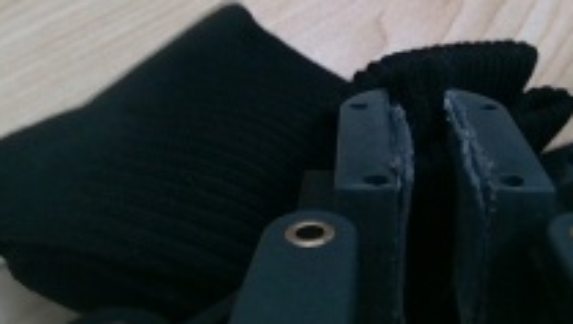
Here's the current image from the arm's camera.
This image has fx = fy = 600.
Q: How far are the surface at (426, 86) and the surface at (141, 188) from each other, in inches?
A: I'd say 2.4 in.
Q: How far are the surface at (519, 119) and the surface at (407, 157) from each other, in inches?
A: I'd say 1.9 in.
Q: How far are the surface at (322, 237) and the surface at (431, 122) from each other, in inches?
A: I'd say 2.1 in.
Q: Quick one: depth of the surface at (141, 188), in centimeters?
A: It's 9.9 cm away.
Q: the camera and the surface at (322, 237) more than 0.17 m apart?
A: No
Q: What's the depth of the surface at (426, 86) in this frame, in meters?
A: That's 0.122 m.
